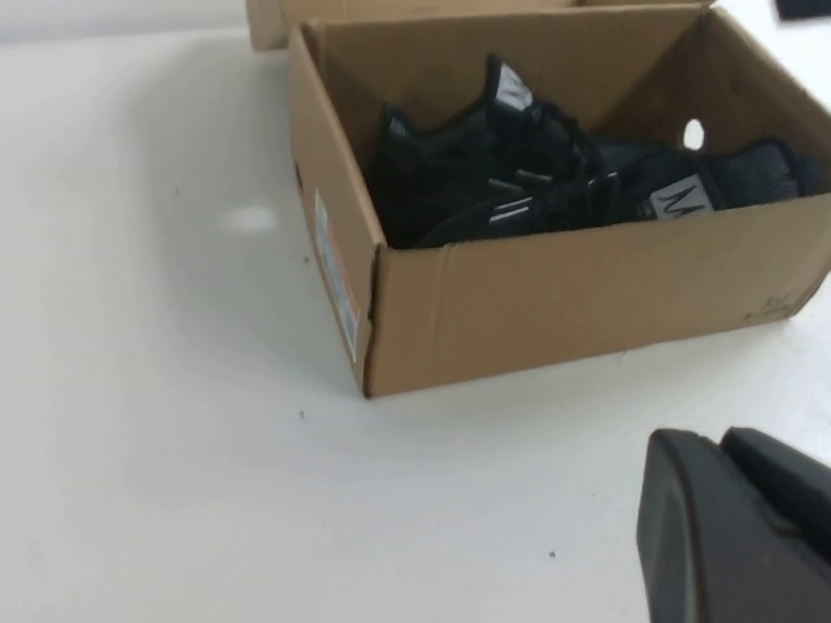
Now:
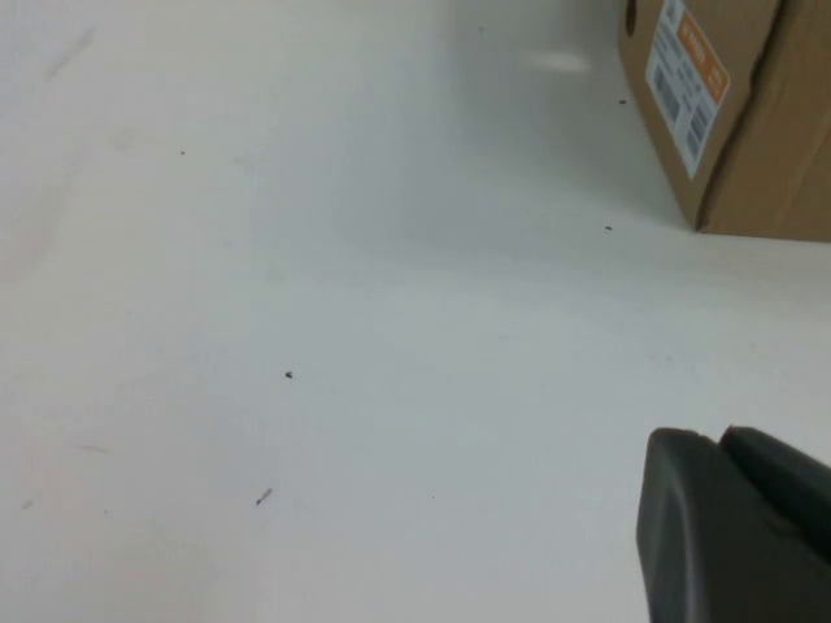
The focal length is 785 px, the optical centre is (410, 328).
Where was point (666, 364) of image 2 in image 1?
[347, 540]
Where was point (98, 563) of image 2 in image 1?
out of view
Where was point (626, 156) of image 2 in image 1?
[311, 325]
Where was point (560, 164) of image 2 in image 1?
[258, 346]
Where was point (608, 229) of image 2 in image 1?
[301, 415]
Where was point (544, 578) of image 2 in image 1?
out of view
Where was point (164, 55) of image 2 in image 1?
out of view
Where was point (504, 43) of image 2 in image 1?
[200, 204]
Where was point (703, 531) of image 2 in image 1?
on the gripper
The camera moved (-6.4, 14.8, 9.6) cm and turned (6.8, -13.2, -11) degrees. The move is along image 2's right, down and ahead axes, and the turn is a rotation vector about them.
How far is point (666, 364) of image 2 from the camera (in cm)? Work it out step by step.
Match in image 1: (347, 540)
Lens distortion: small
Without the rotation = (347, 540) rotated by (-6.8, 13.2, 11) degrees = (479, 645)
Disparity in y = 645 − 364 = 281 px
Pixels from centre = 645 − 328 = 317 px
Depth = (focal length × move down − pixels from centre × move ahead) ÷ disparity = (785 × 14.8 − 317 × 9.6) ÷ 281 = (11618 − 3043.2) ÷ 281 = 8574.8 ÷ 281 = 30.5 cm
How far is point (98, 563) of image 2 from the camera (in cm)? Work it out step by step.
Match in image 1: out of view, so can't triangulate
Estimated depth ≈ 23.1 cm
